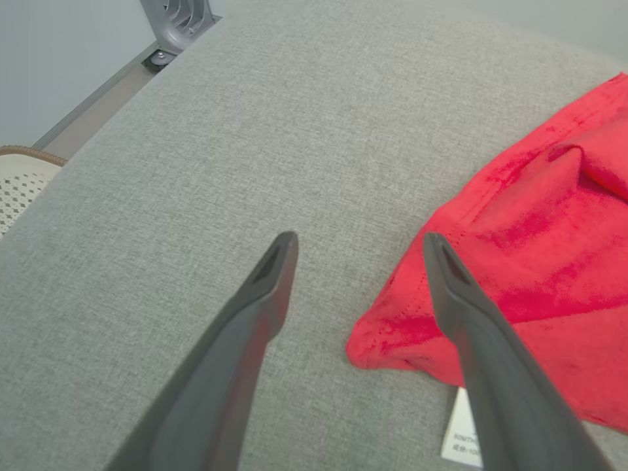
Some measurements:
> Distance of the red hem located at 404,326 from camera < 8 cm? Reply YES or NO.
NO.
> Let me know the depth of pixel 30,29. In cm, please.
Around 49.5 cm.
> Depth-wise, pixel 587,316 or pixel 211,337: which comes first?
Pixel 211,337.
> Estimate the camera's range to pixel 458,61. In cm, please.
Around 25.6 cm.
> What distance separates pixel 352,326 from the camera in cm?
Around 16.3 cm.
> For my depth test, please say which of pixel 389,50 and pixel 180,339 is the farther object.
Pixel 389,50.
